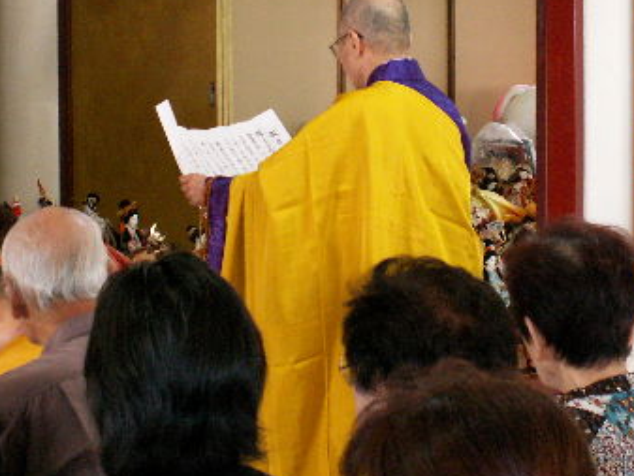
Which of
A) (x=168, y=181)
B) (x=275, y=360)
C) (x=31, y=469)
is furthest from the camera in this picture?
(x=168, y=181)

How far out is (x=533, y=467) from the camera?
1.29 metres

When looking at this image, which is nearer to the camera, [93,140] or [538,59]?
[538,59]

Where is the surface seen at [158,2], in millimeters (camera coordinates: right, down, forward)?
(-847, -1260, 8642)

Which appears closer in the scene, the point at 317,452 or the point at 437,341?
the point at 437,341

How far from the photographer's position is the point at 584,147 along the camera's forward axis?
5.39 metres

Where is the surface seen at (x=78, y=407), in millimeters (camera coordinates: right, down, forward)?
(-342, 242, 2317)

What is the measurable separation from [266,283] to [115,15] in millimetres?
4947

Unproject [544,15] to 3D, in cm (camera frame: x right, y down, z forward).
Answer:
(76, -74, 537)

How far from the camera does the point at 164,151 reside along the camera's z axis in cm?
871

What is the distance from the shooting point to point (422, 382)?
141cm

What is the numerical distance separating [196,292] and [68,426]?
0.61 m

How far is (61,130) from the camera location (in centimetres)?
904

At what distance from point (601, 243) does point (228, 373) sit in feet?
2.30

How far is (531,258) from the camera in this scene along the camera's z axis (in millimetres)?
2219

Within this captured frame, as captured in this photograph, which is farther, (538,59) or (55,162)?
(55,162)

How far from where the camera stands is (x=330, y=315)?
13.8ft

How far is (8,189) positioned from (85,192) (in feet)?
1.46

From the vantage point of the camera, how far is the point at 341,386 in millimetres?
4163

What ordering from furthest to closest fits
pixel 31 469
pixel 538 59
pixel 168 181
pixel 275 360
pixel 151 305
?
1. pixel 168 181
2. pixel 538 59
3. pixel 275 360
4. pixel 31 469
5. pixel 151 305

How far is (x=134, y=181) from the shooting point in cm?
882

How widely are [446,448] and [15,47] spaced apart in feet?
25.9

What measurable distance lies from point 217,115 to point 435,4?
1.60 meters
